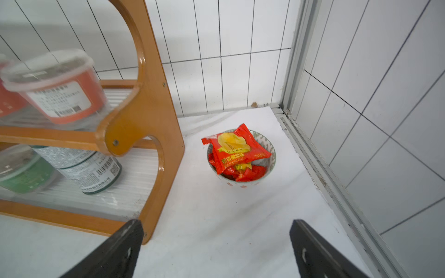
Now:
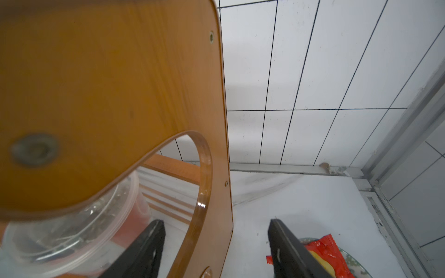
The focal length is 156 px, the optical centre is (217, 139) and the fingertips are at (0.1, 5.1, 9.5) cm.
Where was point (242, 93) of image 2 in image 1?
[180, 45]
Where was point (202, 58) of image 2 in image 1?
out of view
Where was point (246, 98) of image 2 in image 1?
[184, 49]
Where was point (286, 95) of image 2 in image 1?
[213, 43]
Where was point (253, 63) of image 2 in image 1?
[183, 17]
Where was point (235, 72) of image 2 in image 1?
[171, 27]
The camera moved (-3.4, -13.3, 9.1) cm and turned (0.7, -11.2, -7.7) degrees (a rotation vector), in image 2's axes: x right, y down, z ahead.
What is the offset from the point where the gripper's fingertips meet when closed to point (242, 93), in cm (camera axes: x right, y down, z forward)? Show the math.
Same point in image 1: (180, 45)
Lens distortion: small, but non-square pixels can throw off triangulation
Estimated depth ≈ 29.7 cm
Right of the camera ≈ 4.8 cm
Down from the camera ≈ -8.0 cm
Offset = (right, down, depth) - fingertips = (4.8, -8.0, 29.7) - (0.1, 5.1, 9.5) = (4.7, -13.1, 20.2) cm
Between the fingers? no
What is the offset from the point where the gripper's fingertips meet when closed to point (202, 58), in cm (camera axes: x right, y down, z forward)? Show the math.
Same point in image 1: out of view, so can't triangulate
Estimated depth ≈ 9.8 cm
Right of the camera ≈ -0.9 cm
Down from the camera ≈ -4.7 cm
Offset = (right, down, depth) - fingertips = (-0.9, -4.7, 9.8) - (0.1, 5.1, 9.5) = (-1.0, -9.8, 0.3) cm
Between the fingers? no
